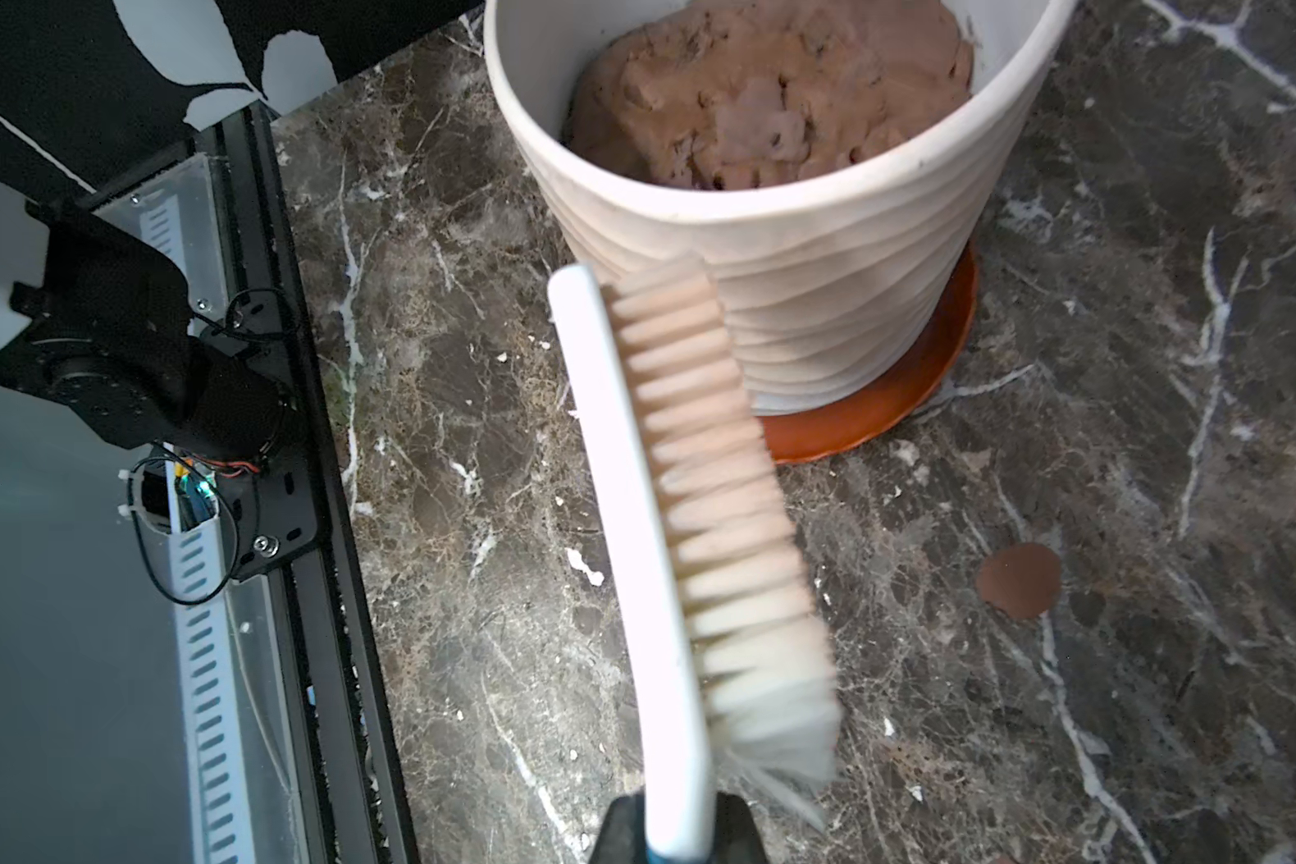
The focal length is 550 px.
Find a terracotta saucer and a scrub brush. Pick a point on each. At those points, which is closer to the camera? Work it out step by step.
Terracotta saucer: at (823, 432), depth ≈ 30.4 cm
Scrub brush: at (724, 633), depth ≈ 8.6 cm
Depths: 8.6 < 30.4
Answer: scrub brush
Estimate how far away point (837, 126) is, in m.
0.239
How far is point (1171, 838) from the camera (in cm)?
24.4
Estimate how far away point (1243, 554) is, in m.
0.267
